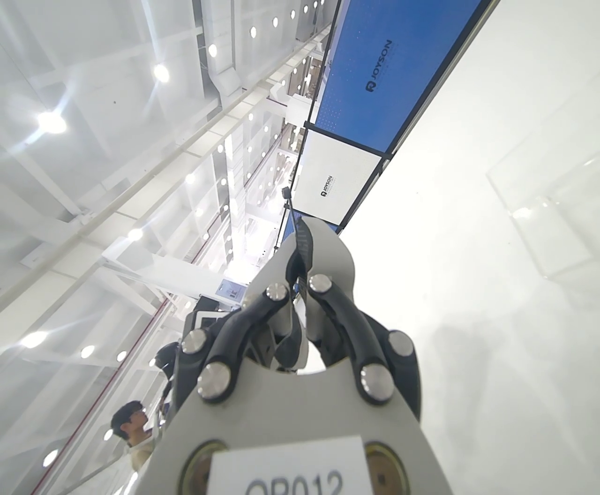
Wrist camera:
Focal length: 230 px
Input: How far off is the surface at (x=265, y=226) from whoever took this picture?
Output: Around 838.5 centimetres.
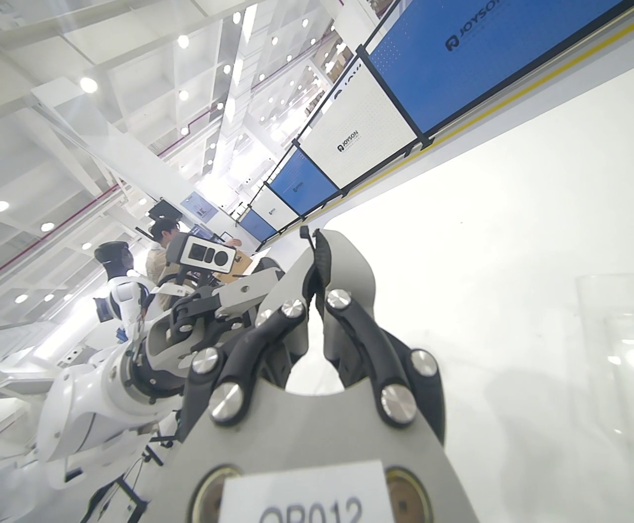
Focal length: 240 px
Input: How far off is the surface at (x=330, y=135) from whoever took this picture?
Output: Around 265.1 centimetres.
